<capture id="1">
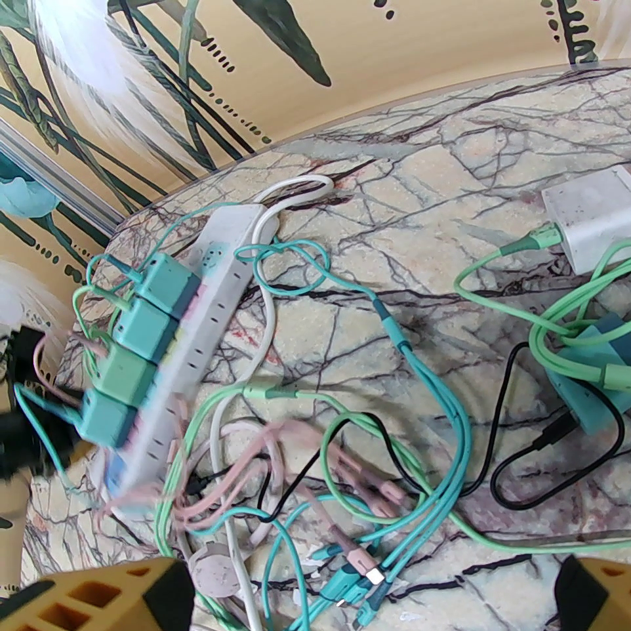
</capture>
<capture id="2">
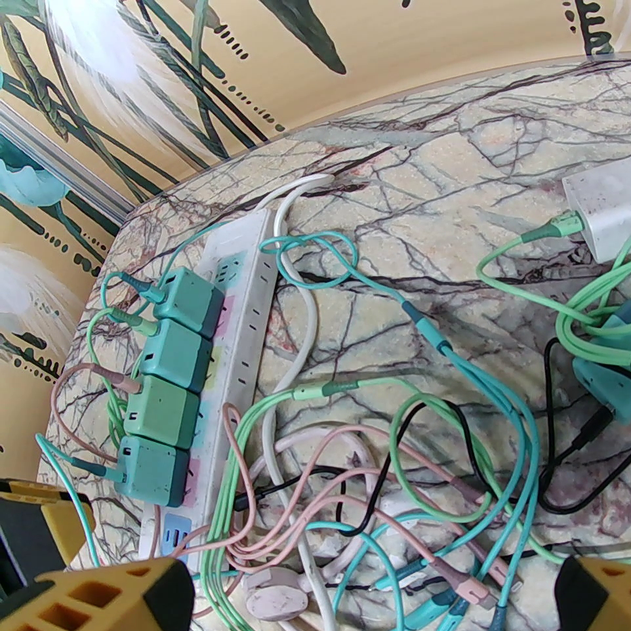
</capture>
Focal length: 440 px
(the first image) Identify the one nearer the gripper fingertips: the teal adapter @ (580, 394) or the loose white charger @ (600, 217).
The teal adapter
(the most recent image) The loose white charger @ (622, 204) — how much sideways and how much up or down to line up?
123 millimetres to the right and 59 millimetres up
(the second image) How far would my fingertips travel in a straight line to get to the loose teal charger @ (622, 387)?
136 millimetres
